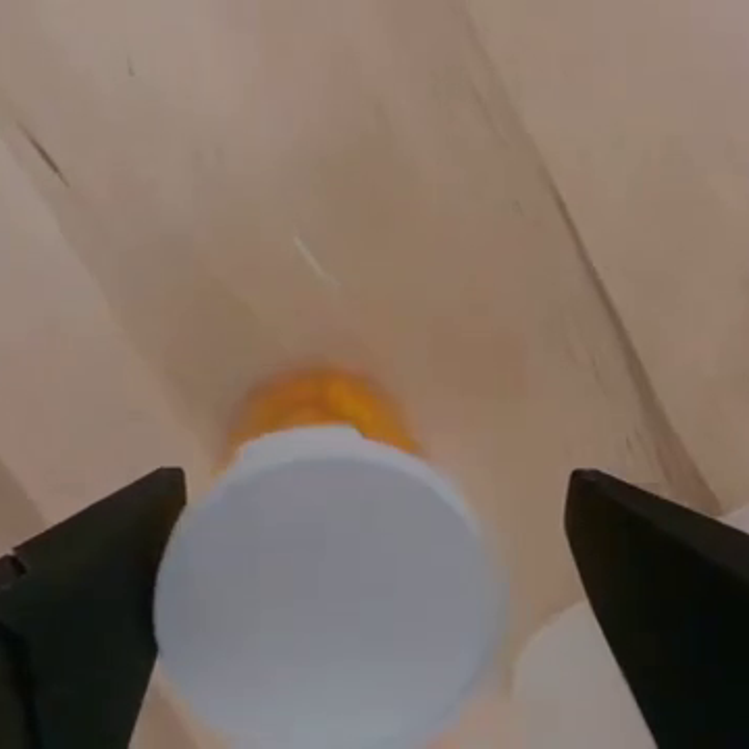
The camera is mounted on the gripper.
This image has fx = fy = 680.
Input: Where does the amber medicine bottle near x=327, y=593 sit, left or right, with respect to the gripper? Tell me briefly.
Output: Horizontally, the amber medicine bottle near x=327, y=593 is offset from the gripper to the left.
